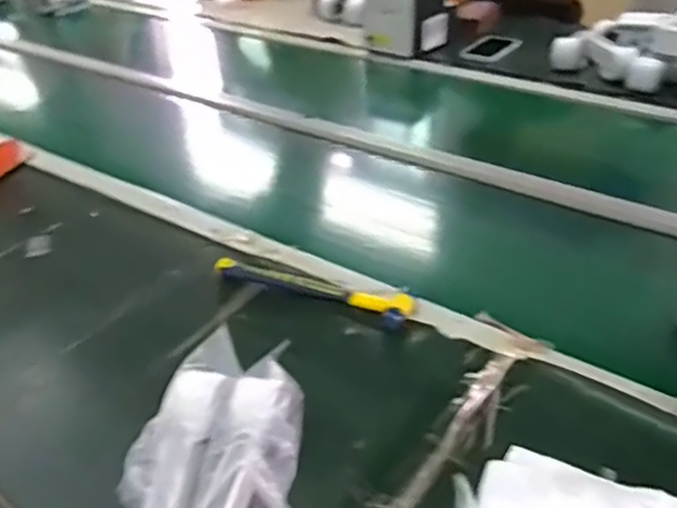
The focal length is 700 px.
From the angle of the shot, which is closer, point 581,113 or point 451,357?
point 451,357

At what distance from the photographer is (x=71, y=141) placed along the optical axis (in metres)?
2.144

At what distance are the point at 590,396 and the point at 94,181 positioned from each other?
2.664 feet

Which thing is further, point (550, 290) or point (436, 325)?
point (550, 290)

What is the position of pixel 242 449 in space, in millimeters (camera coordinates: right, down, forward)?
(-79, 160, 559)

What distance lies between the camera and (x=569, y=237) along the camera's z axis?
6.266 ft

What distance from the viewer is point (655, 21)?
1.349 metres

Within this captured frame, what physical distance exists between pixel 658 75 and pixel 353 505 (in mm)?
997

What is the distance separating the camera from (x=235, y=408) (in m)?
0.597

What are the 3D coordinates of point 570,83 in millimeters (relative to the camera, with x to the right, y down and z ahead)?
(448, -329, 1381)

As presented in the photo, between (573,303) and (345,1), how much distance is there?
38.56 inches

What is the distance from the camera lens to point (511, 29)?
1613 millimetres

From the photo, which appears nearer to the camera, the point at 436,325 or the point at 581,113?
the point at 436,325

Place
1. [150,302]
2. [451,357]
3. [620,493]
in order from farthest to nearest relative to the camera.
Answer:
[150,302] → [451,357] → [620,493]

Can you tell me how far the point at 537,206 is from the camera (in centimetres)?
202.9

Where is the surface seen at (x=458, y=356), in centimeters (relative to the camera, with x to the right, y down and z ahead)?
(12.6, 10.7, 72.7)

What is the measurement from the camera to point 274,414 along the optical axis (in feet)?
1.935

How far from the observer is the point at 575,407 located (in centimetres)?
62.5

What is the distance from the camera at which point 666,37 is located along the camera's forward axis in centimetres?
129.7

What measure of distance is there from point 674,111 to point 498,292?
101.4 cm

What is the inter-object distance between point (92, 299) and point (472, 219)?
1.645 metres

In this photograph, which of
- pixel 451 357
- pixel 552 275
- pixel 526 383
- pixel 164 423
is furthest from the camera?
pixel 552 275

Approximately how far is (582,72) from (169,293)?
3.090ft
